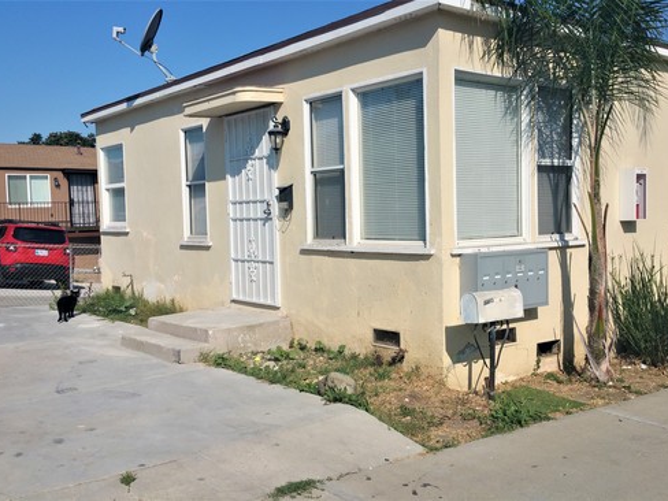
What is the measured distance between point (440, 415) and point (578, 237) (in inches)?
119

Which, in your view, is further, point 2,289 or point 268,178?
point 2,289

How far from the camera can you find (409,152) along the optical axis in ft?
23.7

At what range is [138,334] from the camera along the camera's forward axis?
940 cm

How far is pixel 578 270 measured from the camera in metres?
8.06

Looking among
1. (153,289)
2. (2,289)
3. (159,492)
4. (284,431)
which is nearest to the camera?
(159,492)

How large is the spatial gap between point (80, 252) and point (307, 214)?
18.5 meters

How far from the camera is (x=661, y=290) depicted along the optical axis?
8.30 m

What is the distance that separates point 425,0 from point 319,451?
4.07m

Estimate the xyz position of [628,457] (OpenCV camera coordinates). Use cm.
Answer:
(215, 151, 522)

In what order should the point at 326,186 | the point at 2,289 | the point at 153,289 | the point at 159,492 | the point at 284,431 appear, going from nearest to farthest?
the point at 159,492 < the point at 284,431 < the point at 326,186 < the point at 153,289 < the point at 2,289

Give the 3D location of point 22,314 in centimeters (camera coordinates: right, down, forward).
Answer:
(-532, 109, 1263)

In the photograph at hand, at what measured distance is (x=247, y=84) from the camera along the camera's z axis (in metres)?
9.49

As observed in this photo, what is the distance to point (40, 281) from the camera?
17811mm

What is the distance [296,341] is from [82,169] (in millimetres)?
23805

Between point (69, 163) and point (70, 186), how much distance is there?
0.98m

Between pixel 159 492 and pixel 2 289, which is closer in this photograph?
pixel 159 492

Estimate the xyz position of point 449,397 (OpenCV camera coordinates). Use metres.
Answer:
(1.06, 1.35, 6.62)

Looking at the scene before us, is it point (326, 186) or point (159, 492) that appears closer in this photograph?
point (159, 492)

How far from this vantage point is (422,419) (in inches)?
238

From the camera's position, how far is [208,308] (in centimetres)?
1041

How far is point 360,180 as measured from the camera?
7854 millimetres

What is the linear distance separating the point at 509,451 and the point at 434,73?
3460 mm
